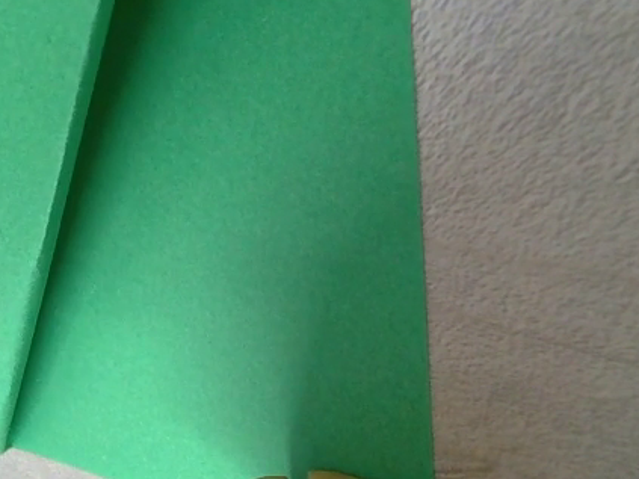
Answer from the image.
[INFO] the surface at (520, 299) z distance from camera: 61 millimeters
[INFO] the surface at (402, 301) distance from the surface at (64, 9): 49 millimeters
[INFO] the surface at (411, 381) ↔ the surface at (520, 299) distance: 18 millimeters
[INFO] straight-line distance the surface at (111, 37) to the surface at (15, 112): 18 millimeters
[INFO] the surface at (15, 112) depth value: 77 millimeters
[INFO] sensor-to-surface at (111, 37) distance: 70 millimeters
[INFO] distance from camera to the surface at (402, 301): 68 millimeters
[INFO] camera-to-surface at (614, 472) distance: 64 millimeters
